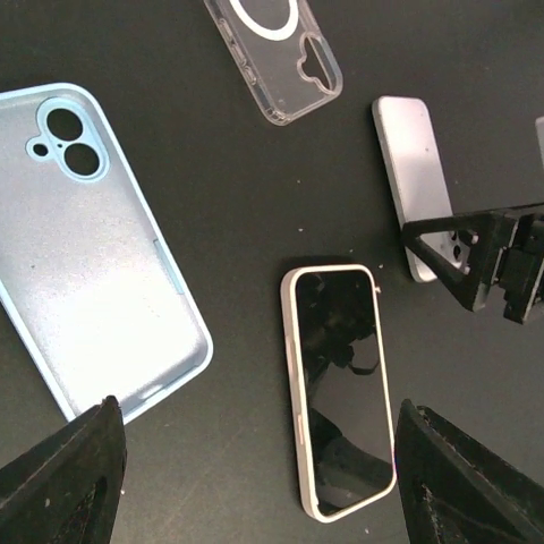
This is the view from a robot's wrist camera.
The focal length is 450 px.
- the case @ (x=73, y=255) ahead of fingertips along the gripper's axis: 0.112 metres.
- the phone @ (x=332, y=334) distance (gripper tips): 0.187 metres.
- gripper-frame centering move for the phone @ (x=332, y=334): Right by 0.044 metres, then down by 0.082 metres.
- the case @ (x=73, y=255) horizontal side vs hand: Left.
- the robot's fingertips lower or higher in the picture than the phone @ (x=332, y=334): Lower.
